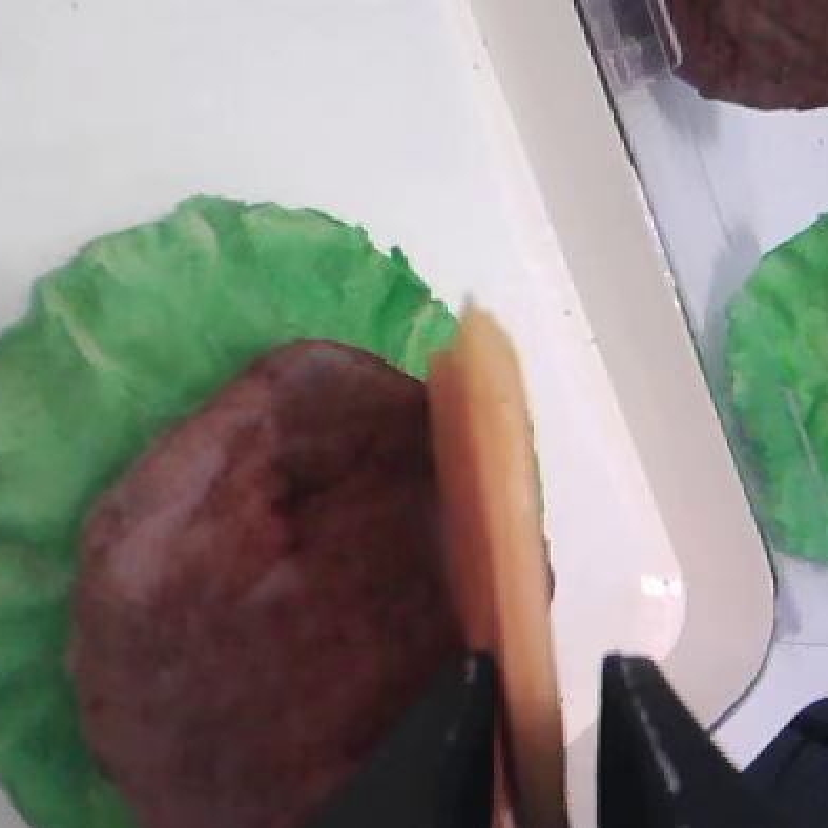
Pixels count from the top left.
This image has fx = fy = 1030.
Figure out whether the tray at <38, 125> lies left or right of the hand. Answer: Left
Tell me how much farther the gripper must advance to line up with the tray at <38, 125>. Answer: 9.2 cm
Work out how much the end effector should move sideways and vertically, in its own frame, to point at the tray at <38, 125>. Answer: 9.0 cm to the left, 5.8 cm up
